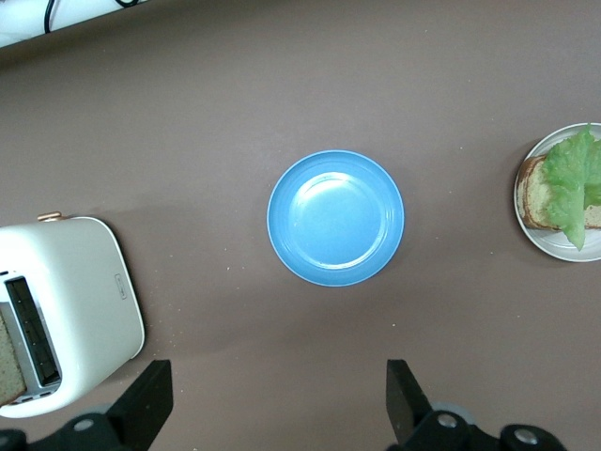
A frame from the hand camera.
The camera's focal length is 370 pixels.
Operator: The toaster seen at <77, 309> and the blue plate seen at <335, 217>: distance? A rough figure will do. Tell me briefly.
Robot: approx 0.35 m
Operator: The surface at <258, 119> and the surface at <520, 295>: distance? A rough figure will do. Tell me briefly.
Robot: approx 0.48 m
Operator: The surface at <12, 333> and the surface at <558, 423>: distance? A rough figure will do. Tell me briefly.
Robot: approx 0.77 m
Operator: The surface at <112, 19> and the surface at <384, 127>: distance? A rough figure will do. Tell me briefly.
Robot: approx 0.44 m
